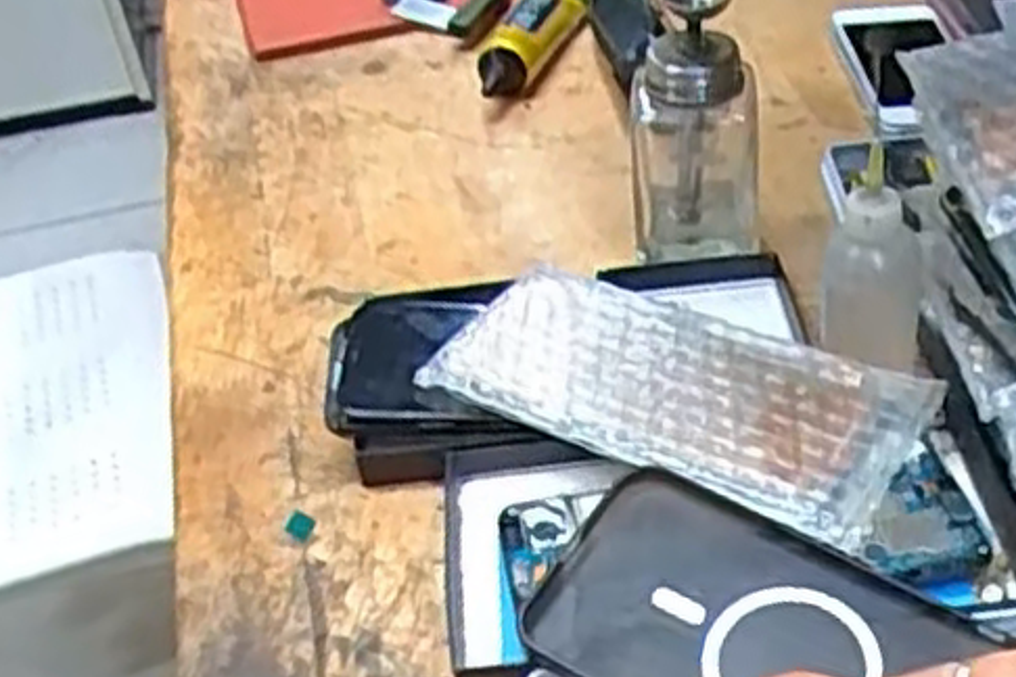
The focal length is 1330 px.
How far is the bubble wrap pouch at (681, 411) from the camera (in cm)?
49.4
